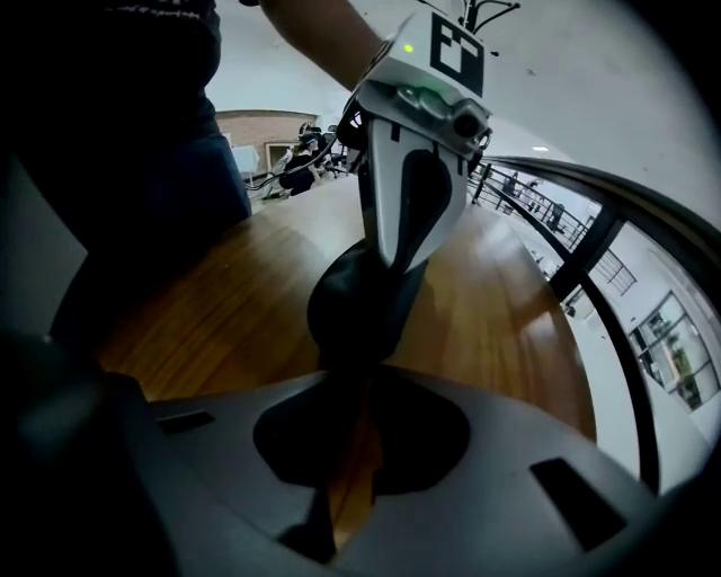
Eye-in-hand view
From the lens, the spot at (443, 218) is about 11.4 centimeters away.
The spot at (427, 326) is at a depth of 15.1 centimeters.
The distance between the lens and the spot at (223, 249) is 19.1 centimeters.
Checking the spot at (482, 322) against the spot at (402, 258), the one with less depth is the spot at (402, 258).
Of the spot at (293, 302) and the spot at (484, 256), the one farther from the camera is the spot at (484, 256).
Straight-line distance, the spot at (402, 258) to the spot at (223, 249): 23.4 centimeters.
